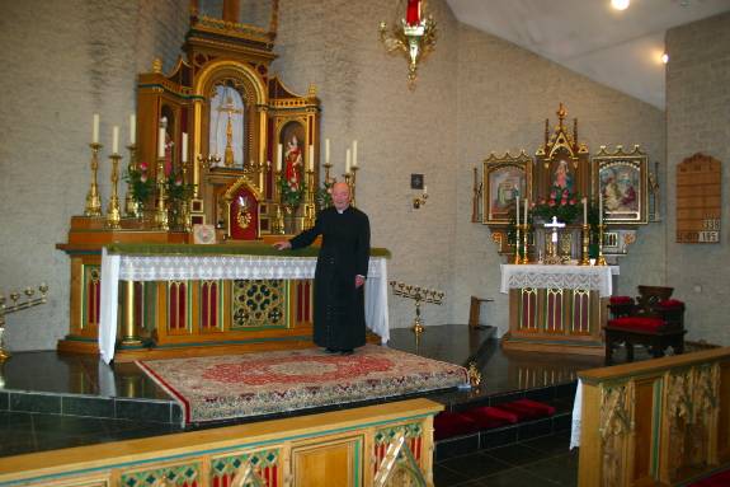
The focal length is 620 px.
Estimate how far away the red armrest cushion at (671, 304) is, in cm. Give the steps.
Edge pixels: (658, 304), (684, 304)
Physical span ~ 31.2 cm
Span in pixels = 684 - 658 = 26 px
Depth = focal length * physical span / span in pixels = 620 * 31.2 / 26 = 744.0 cm
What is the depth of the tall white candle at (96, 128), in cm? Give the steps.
Edge pixels: (96, 113), (95, 144)
Physical span ~ 33.7 cm
Span in pixels = sqrt((96 - 95)**2 + (144 - 113)**2) = 31 px
Depth = focal length * physical span / span in pixels = 620 * 33.7 / 31 = 674.0 cm
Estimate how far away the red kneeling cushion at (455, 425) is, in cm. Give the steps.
Edge pixels: (434, 427), (474, 419)
Physical span ~ 35.1 cm
Span in pixels = sqrt((474 - 434)**2 + (427 - 419)**2) = 41 px
Depth = focal length * physical span / span in pixels = 620 * 35.1 / 41 = 530.8 cm
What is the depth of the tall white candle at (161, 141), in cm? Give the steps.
Edge pixels: (162, 127), (161, 158)
Physical span ~ 37.1 cm
Span in pixels = sqrt((162 - 161)**2 + (158 - 127)**2) = 31 px
Depth = focal length * physical span / span in pixels = 620 * 37.1 / 31 = 742.0 cm
